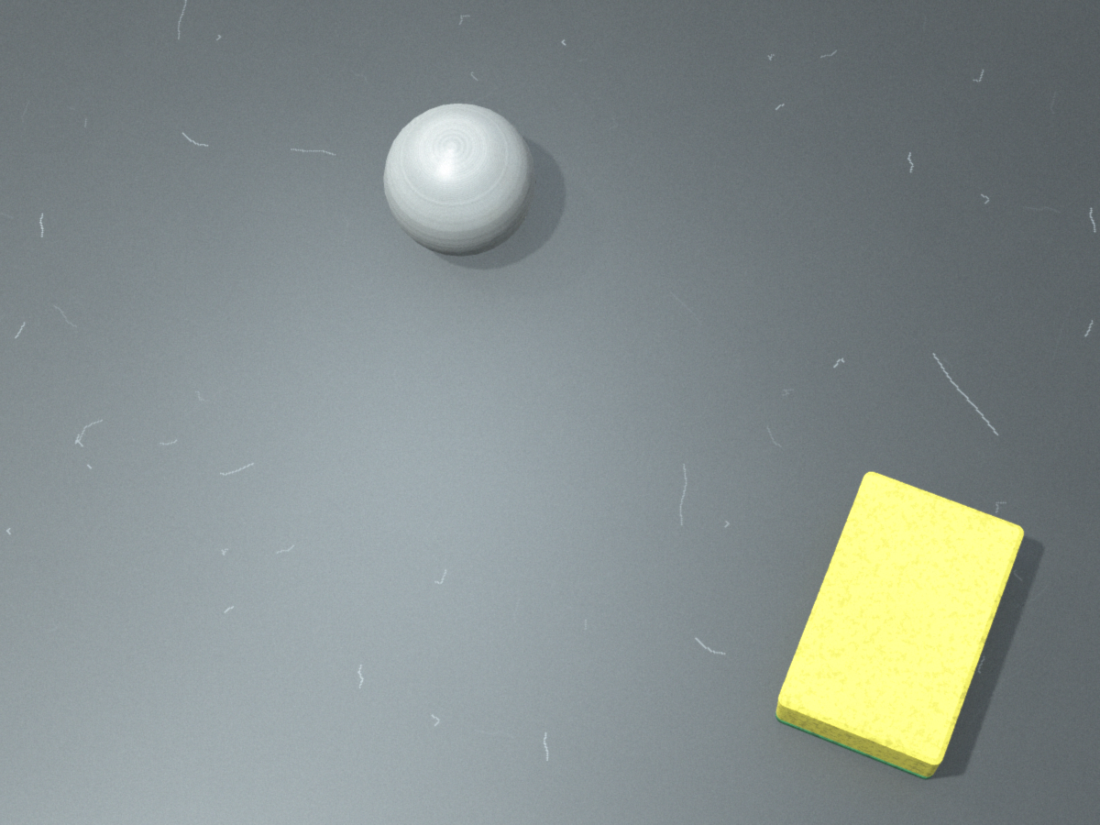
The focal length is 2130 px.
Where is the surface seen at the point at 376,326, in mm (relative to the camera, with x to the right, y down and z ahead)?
(-78, -38, 950)

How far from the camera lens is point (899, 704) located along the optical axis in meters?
0.84

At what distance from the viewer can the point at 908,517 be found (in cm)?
86.7

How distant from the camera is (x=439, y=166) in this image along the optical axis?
0.90 meters

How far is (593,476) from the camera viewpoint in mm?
921

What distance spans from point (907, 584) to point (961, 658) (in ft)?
0.12

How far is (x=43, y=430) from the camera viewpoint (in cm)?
94.4

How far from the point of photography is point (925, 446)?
0.92 metres

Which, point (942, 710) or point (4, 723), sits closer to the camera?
point (942, 710)

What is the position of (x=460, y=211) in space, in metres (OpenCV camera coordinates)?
(-0.038, -0.086, 0.906)

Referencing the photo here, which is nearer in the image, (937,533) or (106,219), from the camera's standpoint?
(937,533)

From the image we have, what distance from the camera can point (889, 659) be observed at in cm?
84.8

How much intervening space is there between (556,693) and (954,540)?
6.94 inches

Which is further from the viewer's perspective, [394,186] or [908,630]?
[394,186]

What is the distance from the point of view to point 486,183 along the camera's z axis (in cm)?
90.4

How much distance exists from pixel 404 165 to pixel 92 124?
175 mm

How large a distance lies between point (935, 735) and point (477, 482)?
22.4cm
